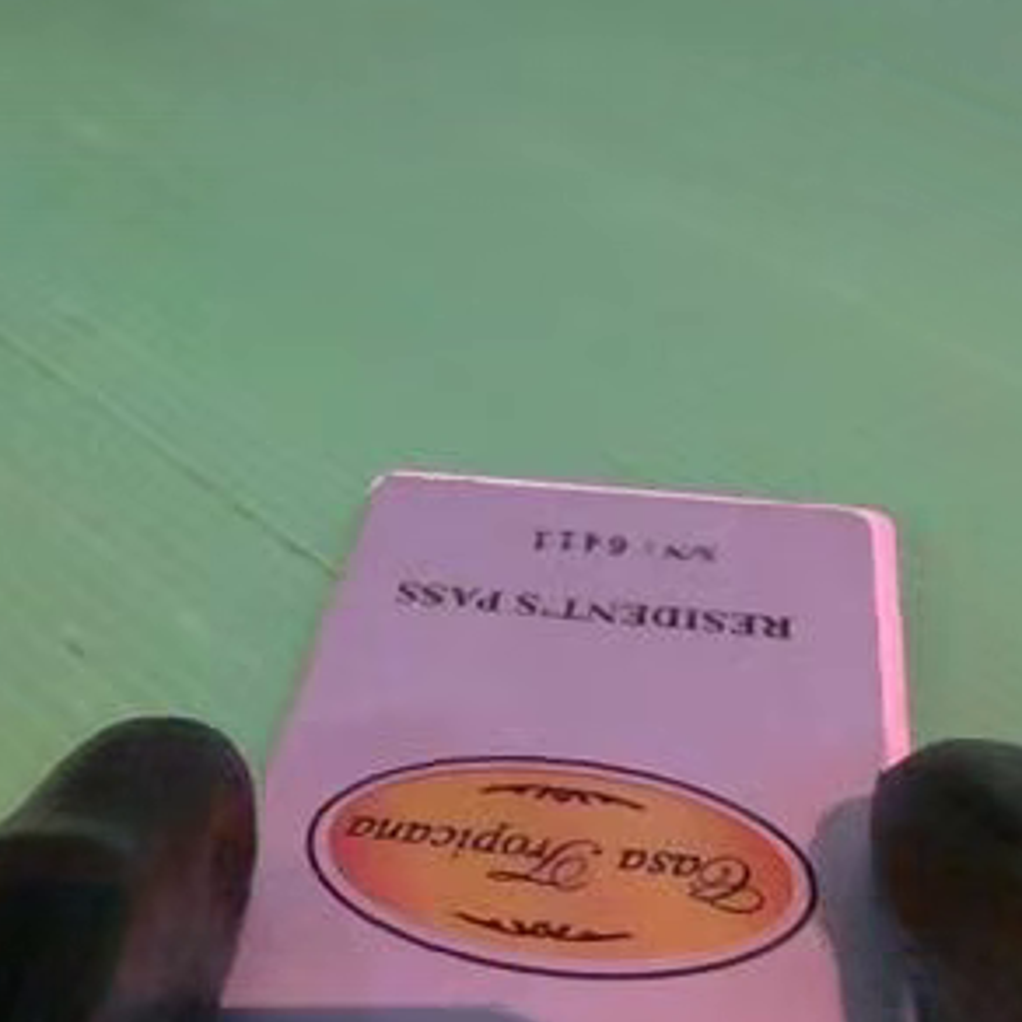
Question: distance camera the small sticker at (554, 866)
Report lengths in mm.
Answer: 113 mm or so.

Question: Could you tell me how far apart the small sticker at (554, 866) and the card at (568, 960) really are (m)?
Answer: Just about 0.009 m.

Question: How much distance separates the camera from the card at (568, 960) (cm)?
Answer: That's 10.5 cm.

